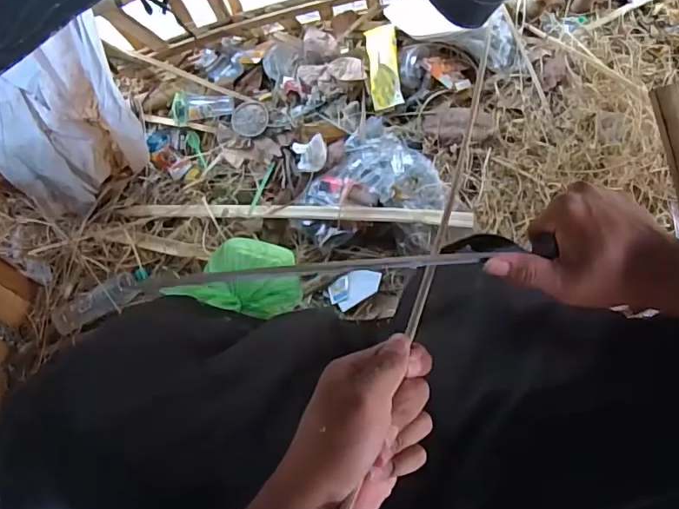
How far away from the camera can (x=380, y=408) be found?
11.50 inches

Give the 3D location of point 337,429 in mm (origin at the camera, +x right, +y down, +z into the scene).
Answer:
(-1, 96, 284)

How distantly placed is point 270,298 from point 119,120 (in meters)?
0.42

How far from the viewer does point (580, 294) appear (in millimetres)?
345

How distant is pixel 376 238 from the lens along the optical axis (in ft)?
3.45

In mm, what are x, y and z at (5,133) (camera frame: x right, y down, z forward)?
(-507, -195, 685)

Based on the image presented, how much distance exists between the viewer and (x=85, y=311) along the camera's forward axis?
971 mm

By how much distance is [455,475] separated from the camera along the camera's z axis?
0.36 metres

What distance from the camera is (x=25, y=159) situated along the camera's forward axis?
2.550ft

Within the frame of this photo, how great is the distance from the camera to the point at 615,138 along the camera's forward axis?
981 mm

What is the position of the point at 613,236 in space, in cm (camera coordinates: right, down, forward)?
(19.0, -1.5, 33.7)

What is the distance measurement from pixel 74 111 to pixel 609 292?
875 mm

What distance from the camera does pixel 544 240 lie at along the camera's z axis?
1.230ft

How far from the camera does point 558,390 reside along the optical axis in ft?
1.22
